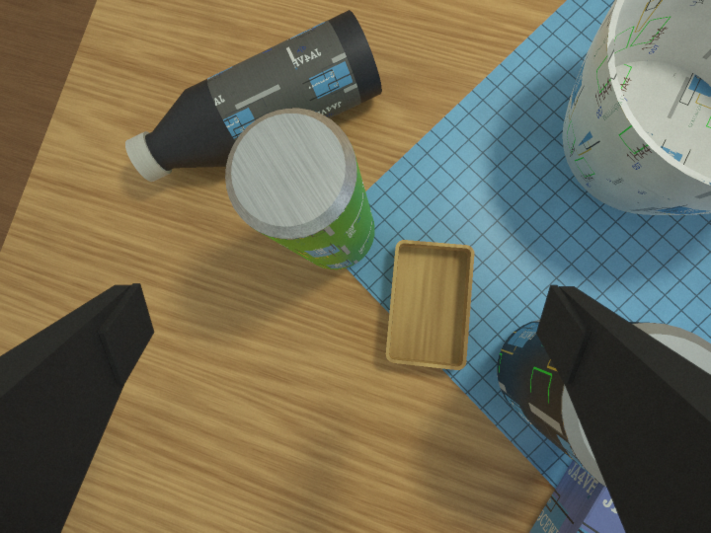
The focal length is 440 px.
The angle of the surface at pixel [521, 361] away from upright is 0 deg.
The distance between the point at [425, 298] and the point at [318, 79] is 15cm.
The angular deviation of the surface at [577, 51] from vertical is 90 deg.
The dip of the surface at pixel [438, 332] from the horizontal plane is 0 deg.
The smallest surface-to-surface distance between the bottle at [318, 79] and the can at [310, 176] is 4cm.
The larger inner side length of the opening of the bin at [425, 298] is 7cm.
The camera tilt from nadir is 8 deg.
